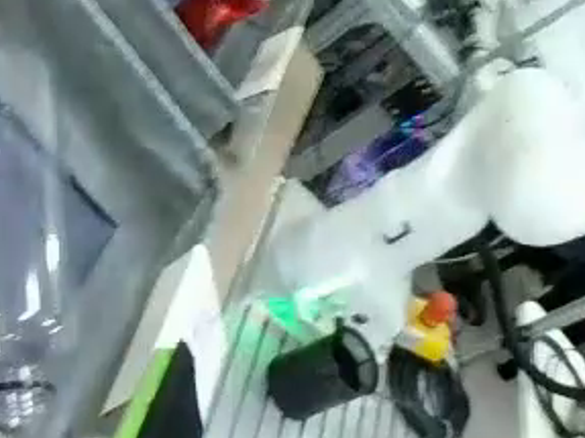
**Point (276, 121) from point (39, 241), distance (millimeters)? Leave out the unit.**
371

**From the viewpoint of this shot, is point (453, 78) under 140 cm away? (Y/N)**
N

